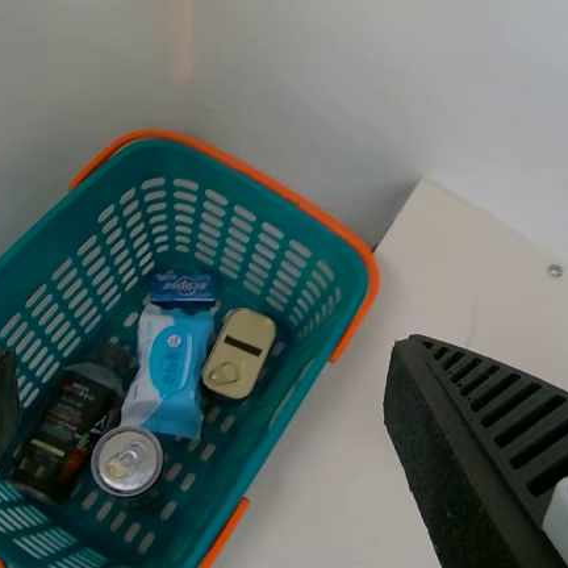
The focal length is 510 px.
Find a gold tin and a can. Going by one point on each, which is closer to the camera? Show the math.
Gold tin: at (239, 351), depth ≈ 55.5 cm
Can: at (126, 462), depth ≈ 39.5 cm
Depths: 39.5 < 55.5
Closer to the camera: can
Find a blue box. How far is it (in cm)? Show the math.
Pixel: (182, 288)
Edge pixels: (152, 288), (215, 291)
Size in pixels = √((215 − 152)² + (291 − 288)²) = 63 px
Real size ≈ 7.4 cm
Depth = focal length × real size ÷ size in pixels = 510 × 7.4 ÷ 63 = 59.9 cm
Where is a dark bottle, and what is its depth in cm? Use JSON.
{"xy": [59, 431], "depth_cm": 48.1}
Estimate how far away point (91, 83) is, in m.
0.52
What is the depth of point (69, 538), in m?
0.47
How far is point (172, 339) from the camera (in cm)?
54.5
